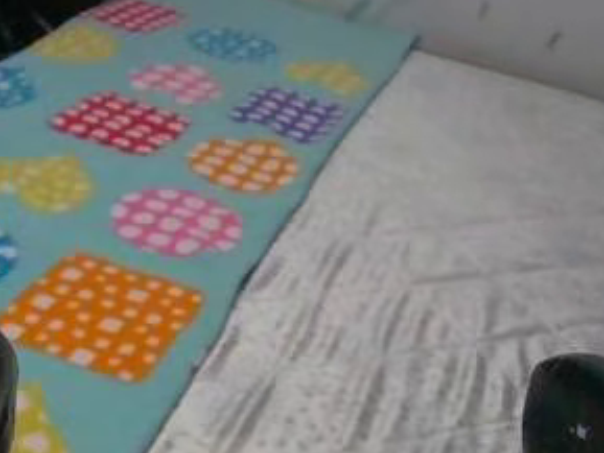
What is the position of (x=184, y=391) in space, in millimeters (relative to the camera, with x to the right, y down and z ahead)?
(-88, 125, 628)

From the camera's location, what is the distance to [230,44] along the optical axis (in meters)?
1.279

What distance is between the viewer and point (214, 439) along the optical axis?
59.1cm

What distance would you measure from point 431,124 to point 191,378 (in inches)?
25.80

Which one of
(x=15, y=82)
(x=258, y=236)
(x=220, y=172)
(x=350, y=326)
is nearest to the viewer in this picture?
(x=350, y=326)

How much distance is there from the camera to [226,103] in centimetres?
110.3

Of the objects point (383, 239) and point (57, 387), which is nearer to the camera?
point (57, 387)

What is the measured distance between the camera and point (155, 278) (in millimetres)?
743

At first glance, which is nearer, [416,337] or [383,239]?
[416,337]

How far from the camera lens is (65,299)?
69.3 cm

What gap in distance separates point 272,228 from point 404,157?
276 millimetres

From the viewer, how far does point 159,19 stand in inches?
51.77

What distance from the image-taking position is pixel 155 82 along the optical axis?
111.6cm

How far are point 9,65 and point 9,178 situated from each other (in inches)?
11.50

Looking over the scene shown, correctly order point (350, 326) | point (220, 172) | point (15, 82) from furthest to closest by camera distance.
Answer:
point (15, 82), point (220, 172), point (350, 326)

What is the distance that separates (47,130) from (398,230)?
40.2cm

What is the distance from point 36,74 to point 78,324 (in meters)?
0.504

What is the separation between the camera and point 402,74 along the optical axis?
4.406ft

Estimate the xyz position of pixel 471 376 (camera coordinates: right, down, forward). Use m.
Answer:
(0.141, 0.127, 0.719)

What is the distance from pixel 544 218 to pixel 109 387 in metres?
0.588

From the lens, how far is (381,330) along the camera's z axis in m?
0.749

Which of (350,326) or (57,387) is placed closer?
(57,387)

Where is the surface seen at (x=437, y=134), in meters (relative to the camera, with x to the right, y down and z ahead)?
(0.177, -0.117, 1.164)
